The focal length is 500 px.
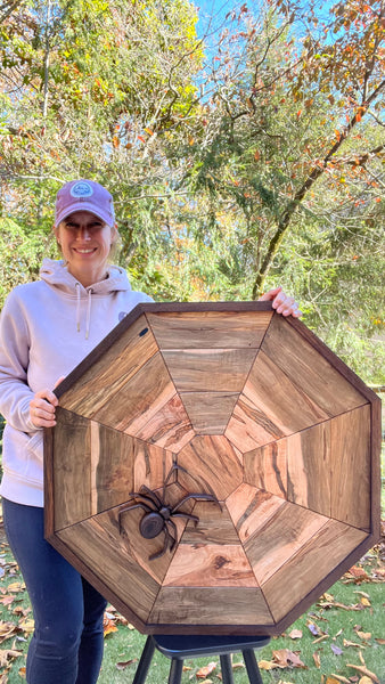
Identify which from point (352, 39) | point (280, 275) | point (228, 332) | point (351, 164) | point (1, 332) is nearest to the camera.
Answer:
point (228, 332)

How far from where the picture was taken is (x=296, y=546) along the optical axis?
1.30 metres

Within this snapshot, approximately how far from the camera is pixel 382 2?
535 centimetres

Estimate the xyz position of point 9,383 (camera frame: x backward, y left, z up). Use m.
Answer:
(-1.74, 0.64, -0.14)

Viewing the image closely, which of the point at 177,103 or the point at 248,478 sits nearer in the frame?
the point at 248,478

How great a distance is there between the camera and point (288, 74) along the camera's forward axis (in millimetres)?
6797

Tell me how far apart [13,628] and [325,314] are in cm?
754

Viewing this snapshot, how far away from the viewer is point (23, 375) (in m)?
1.81

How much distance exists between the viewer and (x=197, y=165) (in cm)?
640

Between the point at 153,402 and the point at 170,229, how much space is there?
6002 millimetres

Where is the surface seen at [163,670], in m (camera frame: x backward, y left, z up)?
(-3.17, 0.18, -2.08)

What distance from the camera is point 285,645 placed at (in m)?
3.42

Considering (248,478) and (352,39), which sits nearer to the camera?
(248,478)

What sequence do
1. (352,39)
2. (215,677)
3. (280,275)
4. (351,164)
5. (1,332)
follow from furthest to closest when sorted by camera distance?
(280,275) → (351,164) → (352,39) → (215,677) → (1,332)

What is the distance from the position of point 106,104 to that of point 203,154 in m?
1.95

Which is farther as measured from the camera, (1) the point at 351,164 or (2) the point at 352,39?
(1) the point at 351,164

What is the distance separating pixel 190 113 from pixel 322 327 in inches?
185

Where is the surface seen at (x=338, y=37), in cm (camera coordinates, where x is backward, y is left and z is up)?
(-641, -188, 391)

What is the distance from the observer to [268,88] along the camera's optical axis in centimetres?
683

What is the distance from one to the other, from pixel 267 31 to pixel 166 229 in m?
2.98

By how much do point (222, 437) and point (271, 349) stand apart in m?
0.26

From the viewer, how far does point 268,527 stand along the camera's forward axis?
1296mm

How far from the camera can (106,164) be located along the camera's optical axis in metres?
6.49
